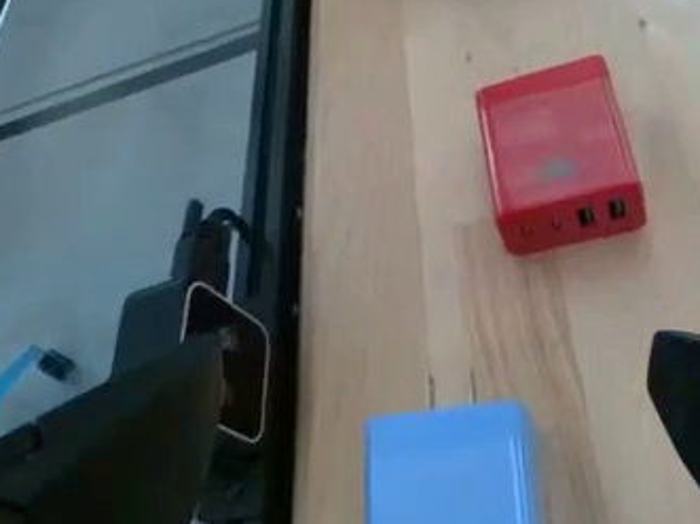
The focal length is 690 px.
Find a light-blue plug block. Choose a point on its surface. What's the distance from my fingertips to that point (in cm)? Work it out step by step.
Where the fingertips would meet: pixel (446, 366), depth ≈ 10.9 cm
Light-blue plug block: pixel (447, 508), depth ≈ 17.6 cm
Ahead = object depth − fingertip depth = 17.6 − 10.9 = 6.7 cm
Right of the fingertips ≈ 0.7 cm
Down from the fingertips ≈ 4.8 cm
Total distance = √(ahead² + right² + down²) = √(6.7² + 0.7² + 4.8²) = 8.3 cm
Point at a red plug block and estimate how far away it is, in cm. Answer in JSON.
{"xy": [557, 151], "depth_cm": 21.9}
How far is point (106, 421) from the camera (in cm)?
7.5
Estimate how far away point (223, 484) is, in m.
0.23
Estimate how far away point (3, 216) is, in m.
1.74
